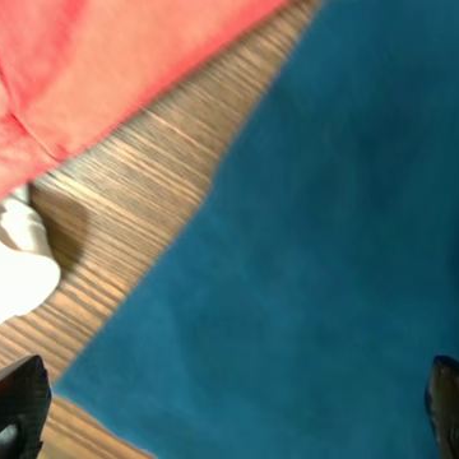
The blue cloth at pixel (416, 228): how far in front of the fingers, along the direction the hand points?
Roughly 5.1 cm
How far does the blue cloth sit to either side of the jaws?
Right: 5.9 cm
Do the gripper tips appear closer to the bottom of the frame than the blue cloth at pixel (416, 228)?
Yes
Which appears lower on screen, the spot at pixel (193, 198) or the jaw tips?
The jaw tips
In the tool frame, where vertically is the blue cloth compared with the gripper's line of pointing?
Up: 1.3 cm
